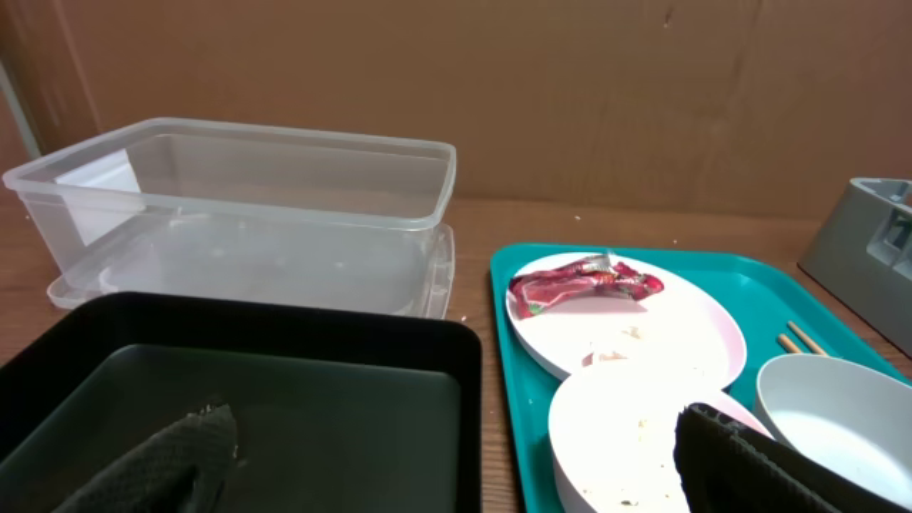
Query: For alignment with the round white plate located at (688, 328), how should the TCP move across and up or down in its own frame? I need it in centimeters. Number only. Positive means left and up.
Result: -19.4, -15.0
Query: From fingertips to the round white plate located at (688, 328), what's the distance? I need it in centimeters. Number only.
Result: 35.0
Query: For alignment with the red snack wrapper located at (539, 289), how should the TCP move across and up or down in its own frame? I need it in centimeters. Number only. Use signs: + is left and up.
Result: -6.6, -11.7
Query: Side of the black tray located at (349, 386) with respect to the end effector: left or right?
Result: left
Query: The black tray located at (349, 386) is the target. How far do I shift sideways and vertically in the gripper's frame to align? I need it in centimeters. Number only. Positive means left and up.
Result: 7.3, -14.5
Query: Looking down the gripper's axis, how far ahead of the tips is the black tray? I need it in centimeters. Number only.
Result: 17.3
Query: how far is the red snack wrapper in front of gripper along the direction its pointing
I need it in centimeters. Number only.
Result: 25.6
